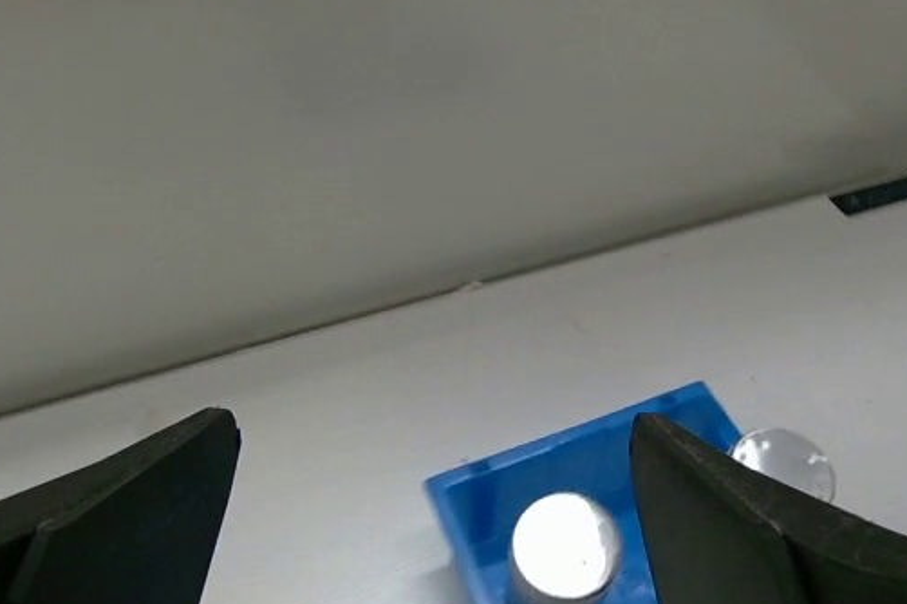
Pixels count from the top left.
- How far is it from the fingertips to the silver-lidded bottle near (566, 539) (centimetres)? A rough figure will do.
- 23 cm.
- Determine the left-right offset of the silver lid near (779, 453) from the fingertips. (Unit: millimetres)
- 191 mm right.
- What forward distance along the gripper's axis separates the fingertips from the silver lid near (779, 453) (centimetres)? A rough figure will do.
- 13 cm.
